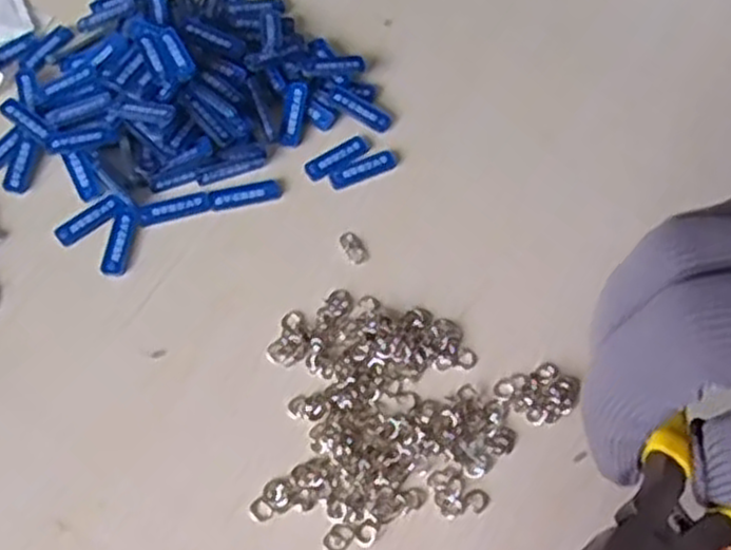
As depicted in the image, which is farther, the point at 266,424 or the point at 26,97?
the point at 26,97

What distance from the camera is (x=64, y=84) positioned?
1.161 ft

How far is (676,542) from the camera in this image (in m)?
0.154

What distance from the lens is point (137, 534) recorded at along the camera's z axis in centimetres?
28.2

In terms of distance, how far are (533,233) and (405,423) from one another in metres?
0.100

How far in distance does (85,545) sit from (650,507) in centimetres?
20.0

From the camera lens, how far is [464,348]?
0.317 m

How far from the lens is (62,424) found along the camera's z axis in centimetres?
29.9

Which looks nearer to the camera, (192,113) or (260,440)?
(260,440)

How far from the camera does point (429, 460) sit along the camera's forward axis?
0.296m

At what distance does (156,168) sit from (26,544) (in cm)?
15.2

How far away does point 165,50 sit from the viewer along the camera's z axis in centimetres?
34.4

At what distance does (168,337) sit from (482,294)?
12.6 centimetres

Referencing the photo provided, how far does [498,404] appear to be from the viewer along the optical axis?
0.307 m

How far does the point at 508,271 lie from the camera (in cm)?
33.3

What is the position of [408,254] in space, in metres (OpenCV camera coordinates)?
(0.018, -0.008, 0.337)

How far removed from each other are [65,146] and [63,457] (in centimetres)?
13.2

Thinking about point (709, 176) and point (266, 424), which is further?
point (709, 176)

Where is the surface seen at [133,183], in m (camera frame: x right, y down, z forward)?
(-0.097, -0.039, 0.336)

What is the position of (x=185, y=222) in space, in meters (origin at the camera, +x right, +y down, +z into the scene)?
(-0.075, -0.022, 0.336)

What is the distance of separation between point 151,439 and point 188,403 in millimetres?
18
